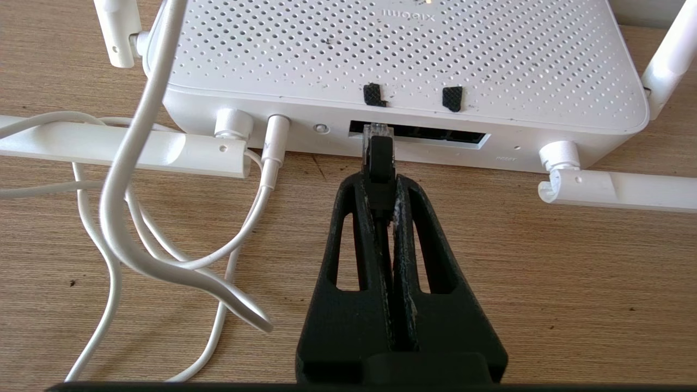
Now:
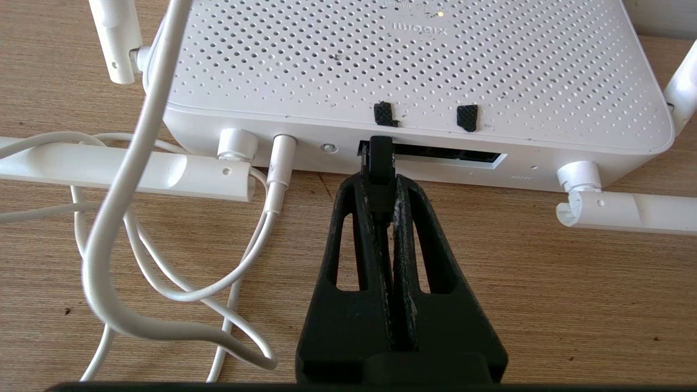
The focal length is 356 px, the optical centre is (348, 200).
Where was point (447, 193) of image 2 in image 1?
[436, 174]
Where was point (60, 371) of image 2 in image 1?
[67, 338]
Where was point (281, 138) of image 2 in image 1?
[275, 118]
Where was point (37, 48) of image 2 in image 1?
[39, 35]
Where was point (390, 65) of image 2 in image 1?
[379, 49]
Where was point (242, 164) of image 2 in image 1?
[238, 142]
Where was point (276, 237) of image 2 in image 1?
[272, 215]
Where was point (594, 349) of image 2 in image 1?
[573, 318]
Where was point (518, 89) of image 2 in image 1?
[501, 72]
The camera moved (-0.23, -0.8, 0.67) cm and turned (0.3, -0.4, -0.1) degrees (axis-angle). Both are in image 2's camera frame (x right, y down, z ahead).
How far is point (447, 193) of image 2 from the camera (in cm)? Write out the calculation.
Same point in image 1: (436, 174)
Lens distortion: small
Corrected for the turn = (436, 174) rotated by (-0.3, 0.4, 0.1) degrees = (439, 176)
Disparity in y = 176 - 193 = -17 px
Pixels from centre = 176 - 200 = -24 px
Depth = (focal length × move down - pixels from centre × move ahead) / disparity = (356 × (-0.8) - (-24) × 0.67) / (-17) = (-284.8 - (-16.08)) / (-17) = -268.72 / (-17) = 15.8 cm
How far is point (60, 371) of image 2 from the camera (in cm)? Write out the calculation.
Same point in image 1: (67, 338)
Lens distortion: small
Corrected for the turn = (67, 338) rotated by (-0.3, 0.4, 0.1) degrees = (70, 339)
Disparity in y = 339 - 371 = -32 px
Pixels from centre = 339 - 200 = 139 px
Depth = (focal length × move down - pixels from centre × move ahead) / disparity = (356 × (-0.8) - 139 × 0.67) / (-32) = (-284.8 - 93.13) / (-32) = -377.93 / (-32) = 11.8 cm
